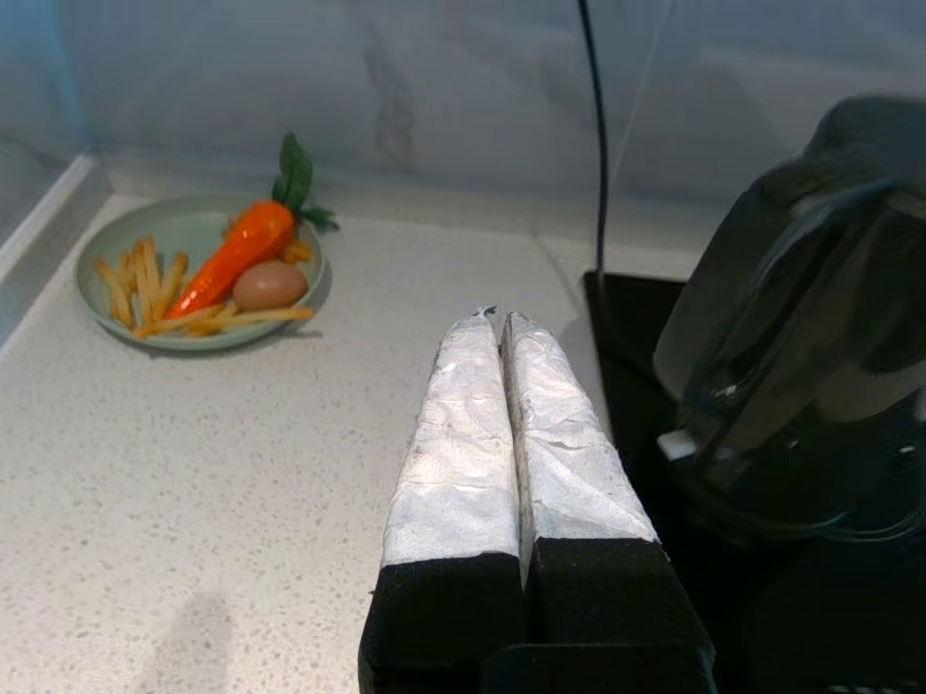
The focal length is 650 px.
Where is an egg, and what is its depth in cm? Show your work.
Location: (272, 283)
Edge pixels: (233, 289), (306, 280)
Apparent span = sqrt((306 - 233)^2 + (289 - 280)^2) = 74 px
True span: about 5.6 cm
Depth = focal length * true span / apparent span = 650 * 5.6 / 74 = 49.2 cm
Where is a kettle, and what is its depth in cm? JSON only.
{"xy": [890, 251], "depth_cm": 29.6}
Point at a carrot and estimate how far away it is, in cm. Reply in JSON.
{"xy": [259, 233], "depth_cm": 54.3}
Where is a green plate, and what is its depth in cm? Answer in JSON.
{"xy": [183, 221], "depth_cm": 59.7}
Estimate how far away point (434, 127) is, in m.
0.598
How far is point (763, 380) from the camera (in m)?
0.361
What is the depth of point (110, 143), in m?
0.617
